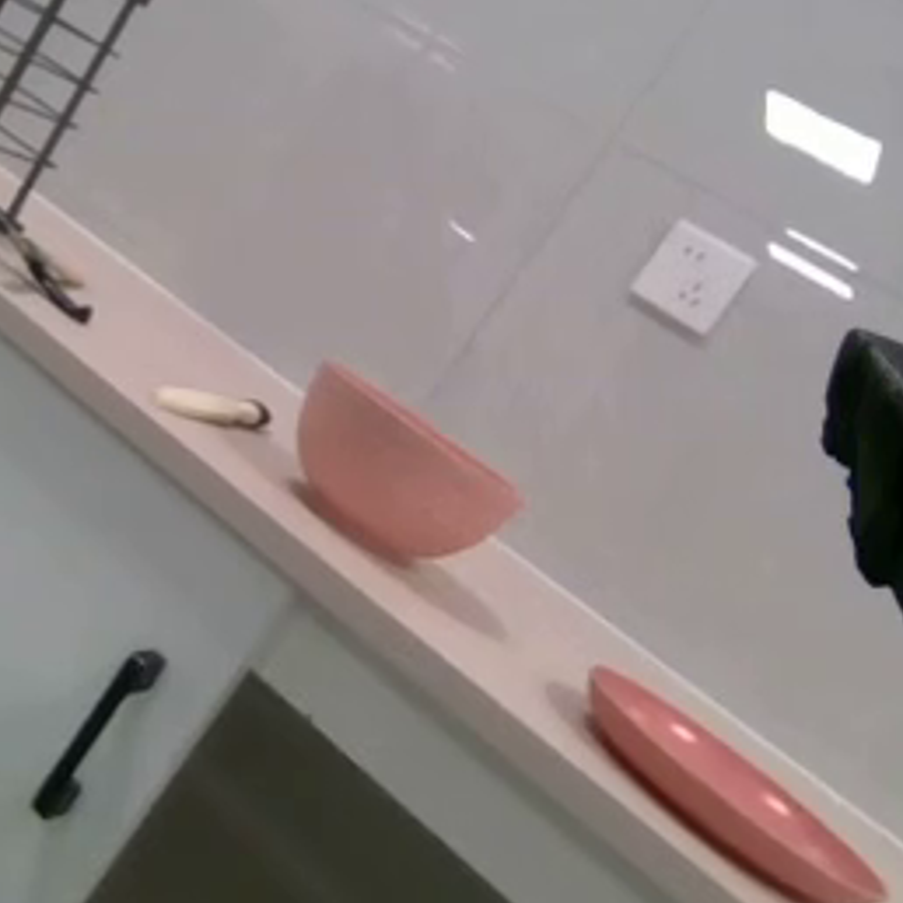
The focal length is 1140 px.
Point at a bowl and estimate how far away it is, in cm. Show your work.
Pixel: (404, 463)
Edges: (299, 416), (478, 545)
Size in pixels = sqrt((478 - 299)**2 + (545 - 416)**2) = 221 px
Physical size ~ 12.4 cm
Distance = focal length * physical size / size in pixels = 1140 * 12.4 / 221 = 64.0 cm
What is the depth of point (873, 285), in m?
1.020
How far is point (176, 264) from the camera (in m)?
1.330
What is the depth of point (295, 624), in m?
0.552
